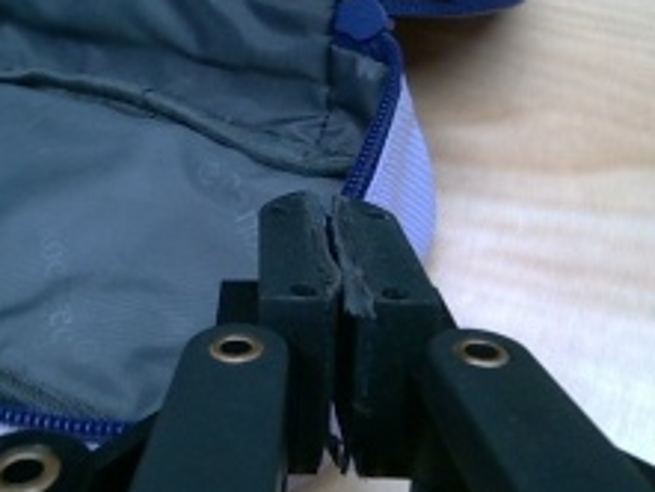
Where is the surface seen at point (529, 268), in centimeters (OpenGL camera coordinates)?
(4.7, -0.5, -15.9)

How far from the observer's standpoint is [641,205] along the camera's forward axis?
0.17 meters

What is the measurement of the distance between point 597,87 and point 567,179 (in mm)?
37

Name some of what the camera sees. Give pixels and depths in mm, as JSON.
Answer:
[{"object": "zipper", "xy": [368, 164], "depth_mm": 115}]

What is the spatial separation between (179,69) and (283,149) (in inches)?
1.75

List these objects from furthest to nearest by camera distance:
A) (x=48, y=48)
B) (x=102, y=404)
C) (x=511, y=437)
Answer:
1. (x=48, y=48)
2. (x=102, y=404)
3. (x=511, y=437)

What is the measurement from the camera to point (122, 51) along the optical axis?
0.634 ft

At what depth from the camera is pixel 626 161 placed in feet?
0.58

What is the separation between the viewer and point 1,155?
0.591 ft

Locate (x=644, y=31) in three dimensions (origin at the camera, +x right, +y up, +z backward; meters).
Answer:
(0.097, 0.066, -0.205)

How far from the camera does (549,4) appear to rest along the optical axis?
21.5 centimetres

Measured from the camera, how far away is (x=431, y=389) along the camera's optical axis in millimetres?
72

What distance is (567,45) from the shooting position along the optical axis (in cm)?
20.3

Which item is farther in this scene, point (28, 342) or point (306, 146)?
point (306, 146)

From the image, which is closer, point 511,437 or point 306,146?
point 511,437

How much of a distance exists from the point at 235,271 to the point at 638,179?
106 mm

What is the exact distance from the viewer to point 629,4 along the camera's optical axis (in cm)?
21.2

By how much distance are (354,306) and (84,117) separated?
0.14m
